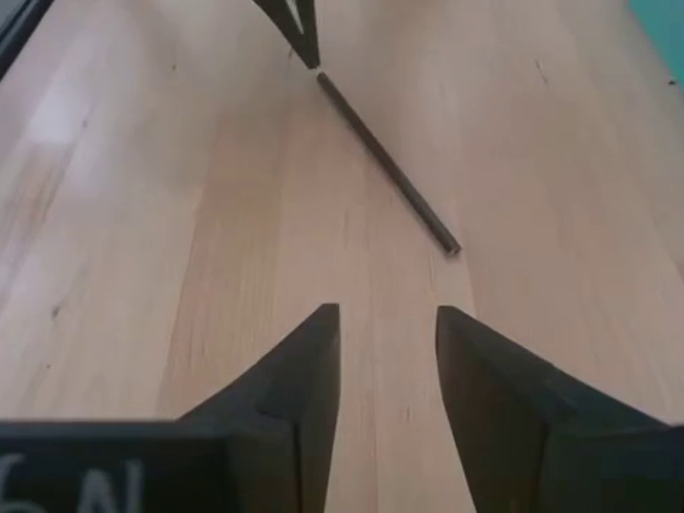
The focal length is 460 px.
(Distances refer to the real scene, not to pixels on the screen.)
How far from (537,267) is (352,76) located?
17.9 cm

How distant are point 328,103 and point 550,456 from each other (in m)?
0.273

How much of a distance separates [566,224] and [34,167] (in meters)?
0.318

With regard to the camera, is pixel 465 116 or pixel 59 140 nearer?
pixel 465 116

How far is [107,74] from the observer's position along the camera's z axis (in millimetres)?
346

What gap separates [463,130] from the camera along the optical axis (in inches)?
10.75

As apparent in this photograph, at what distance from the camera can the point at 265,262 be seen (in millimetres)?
237

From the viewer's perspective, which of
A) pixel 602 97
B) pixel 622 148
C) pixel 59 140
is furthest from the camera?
pixel 59 140

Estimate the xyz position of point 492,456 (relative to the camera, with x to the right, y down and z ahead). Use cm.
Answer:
(2.6, 3.5, 7.9)

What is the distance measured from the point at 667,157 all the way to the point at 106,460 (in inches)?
11.49

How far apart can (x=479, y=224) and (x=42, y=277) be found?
23.2cm

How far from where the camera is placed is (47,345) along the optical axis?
0.224m

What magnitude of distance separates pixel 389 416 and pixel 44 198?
0.241 meters

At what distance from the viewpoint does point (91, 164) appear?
0.961 feet

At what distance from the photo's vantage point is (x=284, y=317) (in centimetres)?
21.8

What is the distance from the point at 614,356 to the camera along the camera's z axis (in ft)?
0.622

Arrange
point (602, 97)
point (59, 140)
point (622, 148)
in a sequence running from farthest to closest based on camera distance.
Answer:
1. point (59, 140)
2. point (602, 97)
3. point (622, 148)

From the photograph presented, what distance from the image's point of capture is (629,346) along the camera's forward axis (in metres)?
0.191

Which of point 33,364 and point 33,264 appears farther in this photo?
point 33,264

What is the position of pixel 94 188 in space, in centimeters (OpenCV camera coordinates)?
(-14.9, -4.1, 28.0)

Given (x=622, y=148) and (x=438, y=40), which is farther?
(x=438, y=40)

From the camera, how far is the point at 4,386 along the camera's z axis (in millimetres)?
214

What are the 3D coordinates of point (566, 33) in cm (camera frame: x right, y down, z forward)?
(15.3, -15.2, 31.1)
